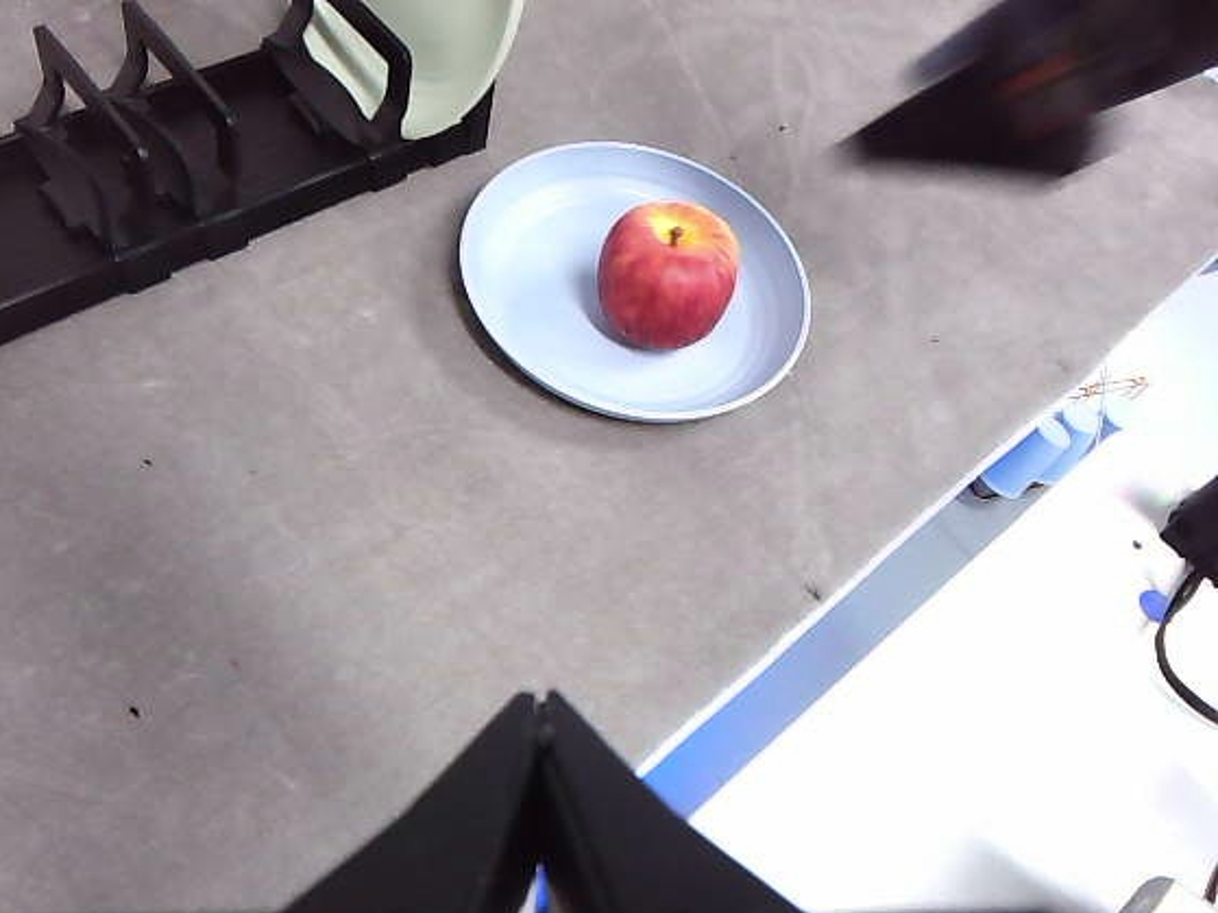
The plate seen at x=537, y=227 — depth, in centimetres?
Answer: The plate seen at x=537, y=227 is at a depth of 56.9 centimetres.
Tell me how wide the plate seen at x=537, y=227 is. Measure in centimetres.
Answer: The width of the plate seen at x=537, y=227 is 19.7 centimetres.
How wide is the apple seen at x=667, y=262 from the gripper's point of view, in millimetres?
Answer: From the image, the width of the apple seen at x=667, y=262 is estimated at 72 millimetres.
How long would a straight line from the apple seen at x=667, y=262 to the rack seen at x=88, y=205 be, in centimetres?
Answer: Measured point to point, the apple seen at x=667, y=262 and the rack seen at x=88, y=205 are 29.6 centimetres apart.
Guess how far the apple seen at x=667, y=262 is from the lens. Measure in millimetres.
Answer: From the viewpoint of this photo, the apple seen at x=667, y=262 is 504 millimetres away.
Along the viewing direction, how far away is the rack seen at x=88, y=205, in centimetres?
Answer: The rack seen at x=88, y=205 sits 50.6 centimetres from the camera.
